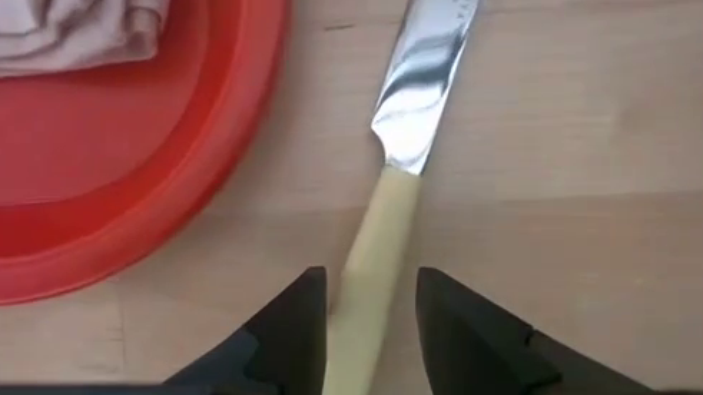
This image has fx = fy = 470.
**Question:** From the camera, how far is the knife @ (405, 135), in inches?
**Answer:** 4.4

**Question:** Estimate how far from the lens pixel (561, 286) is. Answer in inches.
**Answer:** 4.5

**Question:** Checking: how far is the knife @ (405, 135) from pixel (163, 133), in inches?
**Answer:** 2.3

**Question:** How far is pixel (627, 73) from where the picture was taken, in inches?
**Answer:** 4.4

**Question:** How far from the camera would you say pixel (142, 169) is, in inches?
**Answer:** 4.3

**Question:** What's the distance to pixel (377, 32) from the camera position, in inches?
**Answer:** 4.5

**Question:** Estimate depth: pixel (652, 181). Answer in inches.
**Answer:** 4.4

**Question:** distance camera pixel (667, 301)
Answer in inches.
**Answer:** 4.5

